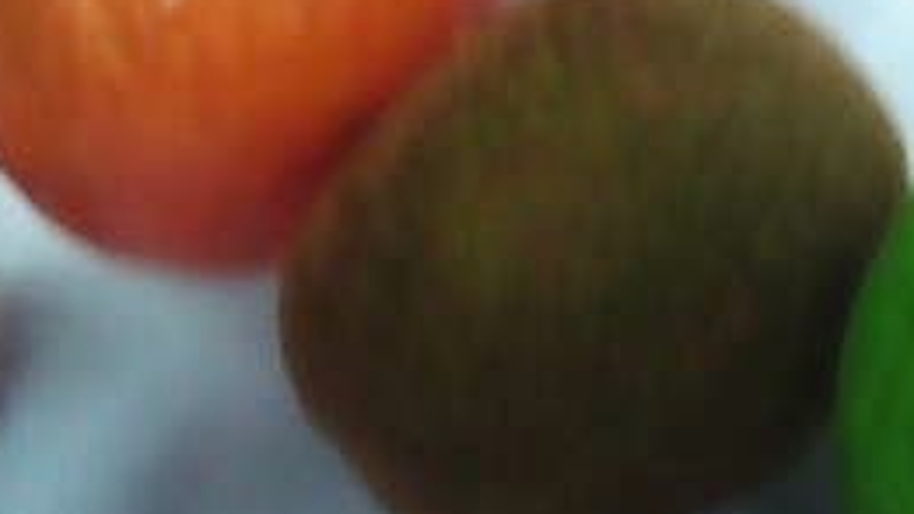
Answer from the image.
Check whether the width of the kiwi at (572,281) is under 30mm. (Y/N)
N
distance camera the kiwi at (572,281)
Close to 154mm.
